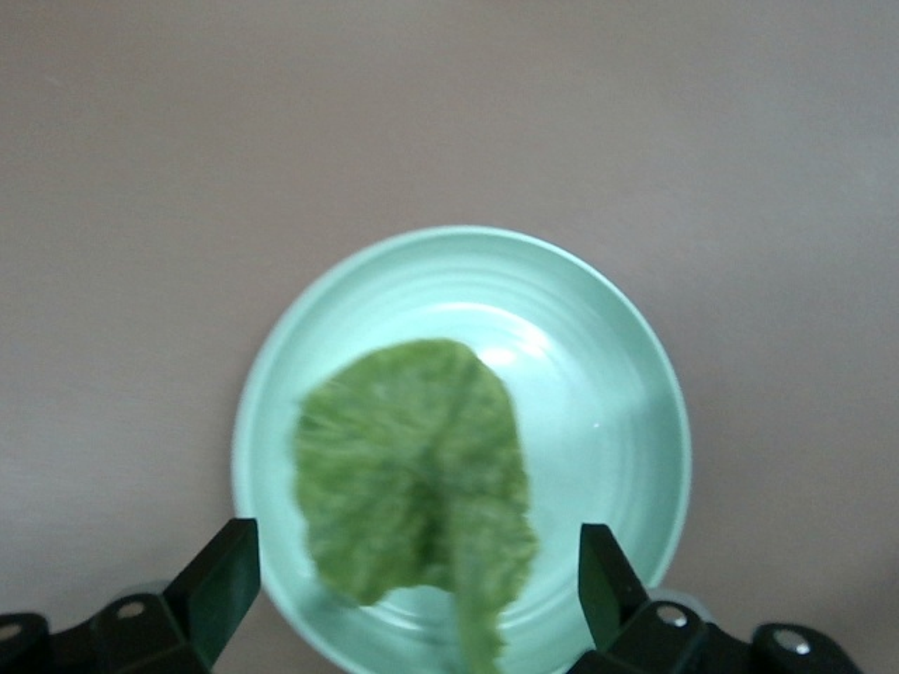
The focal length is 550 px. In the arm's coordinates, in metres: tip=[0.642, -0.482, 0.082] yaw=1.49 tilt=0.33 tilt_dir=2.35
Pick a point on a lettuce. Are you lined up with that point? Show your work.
Lettuce: at (413, 472)
Spot straight below the gripper: (395, 516)
Gap right in the picture ≈ 0.008 m
Gap up in the picture ≈ 0.018 m
Picture right, in the arm's axes = (cos(yaw), sin(yaw)) = (cos(1.49), sin(1.49)) = (0.081, 0.997)
Picture up, in the arm's axes = (-sin(yaw), cos(yaw)) = (-0.997, 0.081)
Move = gap right × picture right + gap up × picture up = 0.008 × (0.081, 0.997) + 0.018 × (-0.997, 0.081) = (-0.017, 0.009) m
New position = tip + move = (0.642, -0.482) + (-0.017, 0.009) = (0.625, -0.473) m
Length of the move = √((-0.017)² + 0.009²) = 0.019 m
Lined up (within 0.02 m)? 0.019 < 0.02, so yes
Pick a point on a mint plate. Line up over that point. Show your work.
Mint plate: at (625, 420)
Spot straight below the gripper: (395, 516)
Gap right in the picture ≈ 0.116 m
Gap up in the picture ≈ 0.039 m
Picture right, in the arm's axes = (cos(yaw), sin(yaw)) = (cos(1.49), sin(1.49)) = (0.081, 0.997)
Picture up, in the arm's axes = (-sin(yaw), cos(yaw)) = (-0.997, 0.081)
Move = gap right × picture right + gap up × picture up = 0.116 × (0.081, 0.997) + 0.039 × (-0.997, 0.081) = (-0.029, 0.119) m
New position = tip + move = (0.642, -0.482) + (-0.029, 0.119) = (0.613, -0.363) m
Length of the move = √((-0.029)² + 0.119²) = 0.122 m
Lined up to begin with (within 0.02 m)? 0.122 ≥ 0.02, so no
